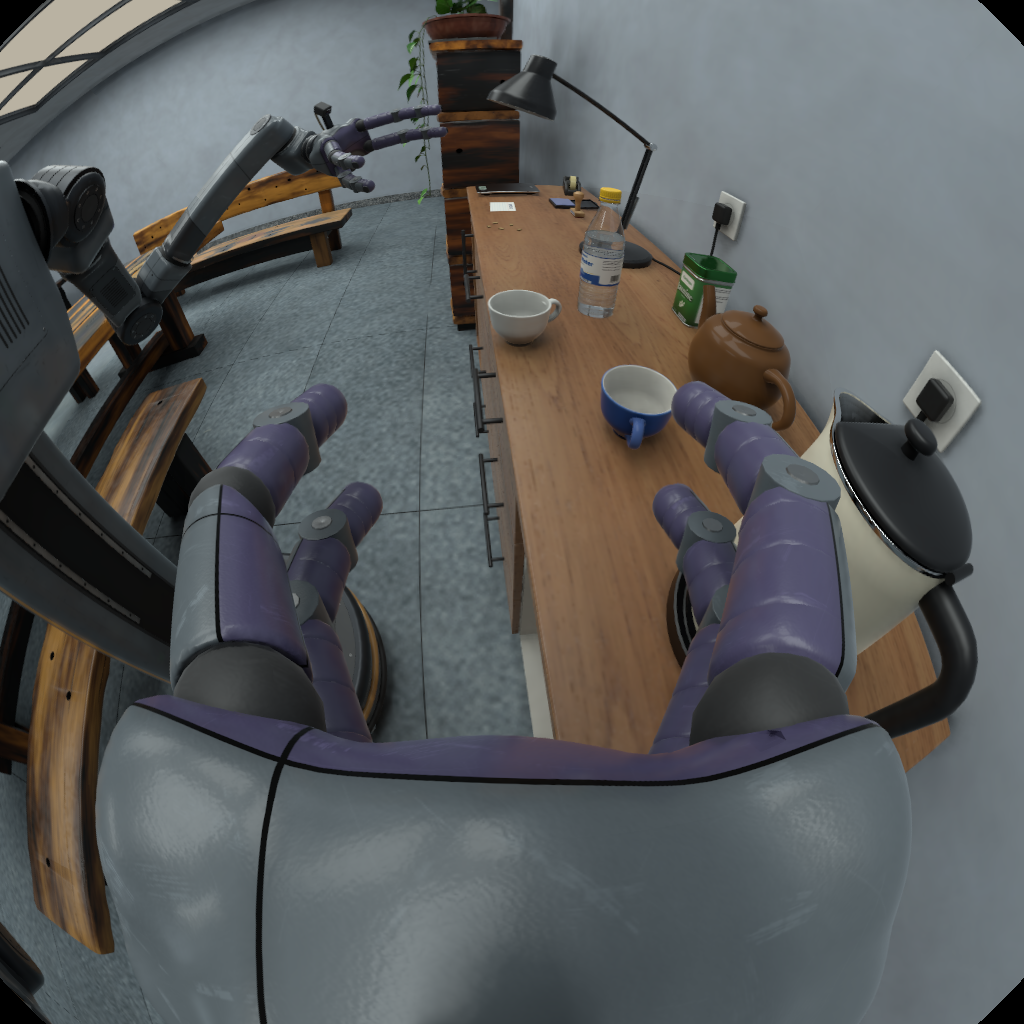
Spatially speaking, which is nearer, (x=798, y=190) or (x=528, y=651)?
(x=798, y=190)

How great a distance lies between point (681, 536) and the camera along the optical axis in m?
0.15

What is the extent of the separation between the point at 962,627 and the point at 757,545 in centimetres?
20.3

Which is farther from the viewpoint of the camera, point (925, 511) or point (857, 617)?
point (857, 617)

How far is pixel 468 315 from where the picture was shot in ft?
6.42

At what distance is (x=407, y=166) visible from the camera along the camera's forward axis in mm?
3622

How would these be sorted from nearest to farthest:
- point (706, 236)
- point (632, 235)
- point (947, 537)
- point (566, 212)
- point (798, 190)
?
point (947, 537) → point (798, 190) → point (706, 236) → point (632, 235) → point (566, 212)

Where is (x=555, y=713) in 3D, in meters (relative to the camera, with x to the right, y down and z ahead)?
(0.034, 0.157, 0.298)

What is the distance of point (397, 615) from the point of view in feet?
3.89

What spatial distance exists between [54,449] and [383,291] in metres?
2.44

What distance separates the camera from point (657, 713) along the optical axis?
0.970ft

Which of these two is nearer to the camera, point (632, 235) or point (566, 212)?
point (632, 235)

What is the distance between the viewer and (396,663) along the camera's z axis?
1.10m

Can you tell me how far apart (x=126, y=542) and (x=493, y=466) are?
38.49 inches

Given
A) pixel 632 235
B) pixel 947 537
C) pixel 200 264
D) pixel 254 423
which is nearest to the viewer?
pixel 254 423

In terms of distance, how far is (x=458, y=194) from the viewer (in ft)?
4.66

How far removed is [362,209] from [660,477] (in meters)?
5.34

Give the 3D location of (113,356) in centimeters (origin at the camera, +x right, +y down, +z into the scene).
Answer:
(-353.8, -138.1, 230.8)

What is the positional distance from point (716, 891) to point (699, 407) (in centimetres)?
13.2

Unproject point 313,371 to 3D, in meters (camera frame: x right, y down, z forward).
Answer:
(-1.010, -0.715, 1.879)

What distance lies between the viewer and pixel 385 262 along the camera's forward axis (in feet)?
8.84

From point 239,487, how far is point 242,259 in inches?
151.20

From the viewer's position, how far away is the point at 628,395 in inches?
18.67
